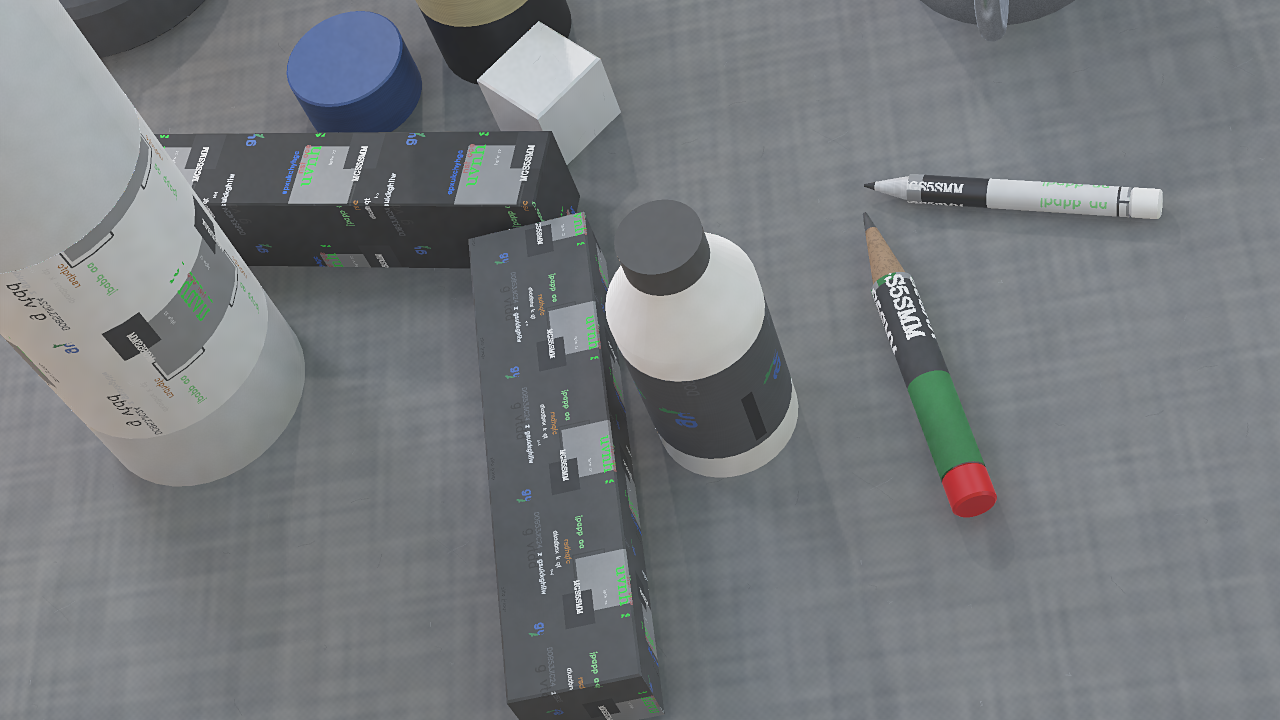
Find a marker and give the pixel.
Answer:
[1025,195]

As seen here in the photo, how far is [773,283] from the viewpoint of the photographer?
0.787 m

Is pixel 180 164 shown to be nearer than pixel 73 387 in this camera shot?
No

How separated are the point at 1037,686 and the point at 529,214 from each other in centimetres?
26.6

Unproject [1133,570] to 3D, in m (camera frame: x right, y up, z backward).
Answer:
(0.170, -0.073, -0.691)

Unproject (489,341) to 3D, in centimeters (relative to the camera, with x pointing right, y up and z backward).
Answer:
(-5.7, 0.7, -75.8)

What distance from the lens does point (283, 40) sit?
0.919m

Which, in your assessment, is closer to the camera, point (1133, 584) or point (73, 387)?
point (1133, 584)

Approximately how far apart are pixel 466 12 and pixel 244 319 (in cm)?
16.7

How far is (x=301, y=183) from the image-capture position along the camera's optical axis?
0.809 m

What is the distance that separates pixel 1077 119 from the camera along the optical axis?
2.605 feet

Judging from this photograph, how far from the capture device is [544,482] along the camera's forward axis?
720 millimetres

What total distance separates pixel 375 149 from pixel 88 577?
0.672 ft

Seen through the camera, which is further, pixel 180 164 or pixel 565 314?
pixel 180 164

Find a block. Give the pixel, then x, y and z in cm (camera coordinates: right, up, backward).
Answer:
(550,90), at (-3.7, 11.0, -81.6)

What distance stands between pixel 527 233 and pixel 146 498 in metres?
0.188

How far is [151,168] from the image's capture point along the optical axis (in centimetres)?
69.5

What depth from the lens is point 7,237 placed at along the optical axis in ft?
2.158

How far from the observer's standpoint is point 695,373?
684 millimetres
